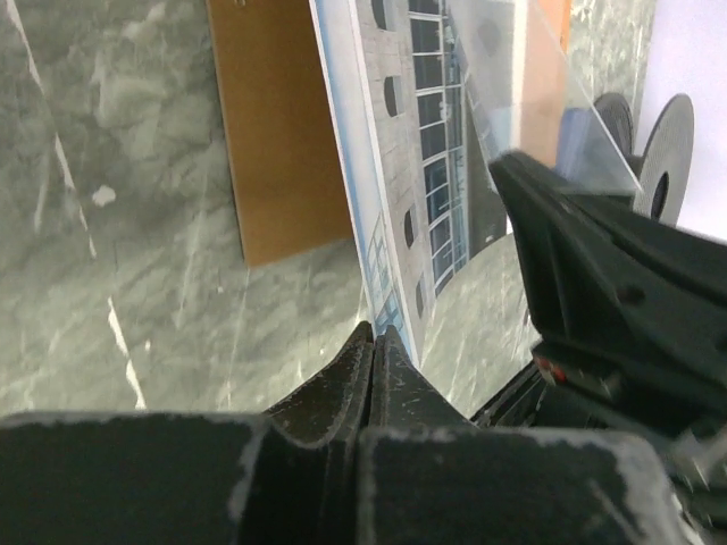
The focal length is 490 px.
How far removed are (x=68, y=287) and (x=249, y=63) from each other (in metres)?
0.108

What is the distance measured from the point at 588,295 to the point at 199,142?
0.161 meters

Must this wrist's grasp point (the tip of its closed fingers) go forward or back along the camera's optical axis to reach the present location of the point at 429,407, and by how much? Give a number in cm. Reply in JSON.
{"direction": "back", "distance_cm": 6.6}

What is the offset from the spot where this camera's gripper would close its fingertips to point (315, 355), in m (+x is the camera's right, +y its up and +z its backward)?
(-0.031, -0.027, -0.119)

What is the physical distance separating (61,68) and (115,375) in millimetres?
109

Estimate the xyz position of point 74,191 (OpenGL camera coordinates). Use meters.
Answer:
(-0.095, 0.027, -0.169)

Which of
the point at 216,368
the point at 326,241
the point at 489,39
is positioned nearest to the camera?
the point at 489,39

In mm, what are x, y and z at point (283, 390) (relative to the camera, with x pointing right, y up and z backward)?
(-41, -61, -258)

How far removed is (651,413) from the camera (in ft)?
0.516

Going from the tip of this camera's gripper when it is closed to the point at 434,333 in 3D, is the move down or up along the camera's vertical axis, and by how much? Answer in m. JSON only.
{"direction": "down", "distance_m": 0.025}

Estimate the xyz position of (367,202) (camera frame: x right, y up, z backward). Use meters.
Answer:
(0.001, 0.020, -0.144)

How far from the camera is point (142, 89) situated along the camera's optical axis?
176 millimetres

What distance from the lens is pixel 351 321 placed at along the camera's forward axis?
0.926 feet

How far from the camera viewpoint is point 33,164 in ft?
0.523

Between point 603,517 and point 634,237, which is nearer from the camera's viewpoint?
point 603,517

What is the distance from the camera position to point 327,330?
270 millimetres

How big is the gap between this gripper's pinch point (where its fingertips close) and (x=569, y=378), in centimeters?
9.1

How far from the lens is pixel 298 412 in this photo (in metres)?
0.082

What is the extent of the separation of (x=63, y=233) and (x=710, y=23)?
2.172ft

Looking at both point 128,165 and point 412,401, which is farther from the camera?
point 128,165

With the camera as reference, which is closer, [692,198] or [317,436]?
[317,436]

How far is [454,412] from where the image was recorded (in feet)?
0.272

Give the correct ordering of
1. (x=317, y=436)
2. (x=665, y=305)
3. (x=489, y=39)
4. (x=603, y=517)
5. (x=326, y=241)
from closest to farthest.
(x=603, y=517) < (x=317, y=436) < (x=665, y=305) < (x=489, y=39) < (x=326, y=241)

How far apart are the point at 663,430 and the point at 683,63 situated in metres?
0.577

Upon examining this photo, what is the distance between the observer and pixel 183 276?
0.668 feet

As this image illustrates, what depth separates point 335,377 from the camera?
9.9 centimetres

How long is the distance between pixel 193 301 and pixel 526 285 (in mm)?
143
